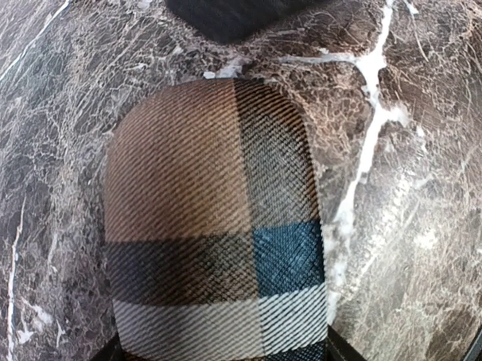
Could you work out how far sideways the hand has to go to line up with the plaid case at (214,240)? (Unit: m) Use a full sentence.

The arm's lateral step to align the jaws with the plaid case at (214,240) is 0.004 m left.

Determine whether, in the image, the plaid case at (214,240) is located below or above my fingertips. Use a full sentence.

The plaid case at (214,240) appears above the fingertips in the image.

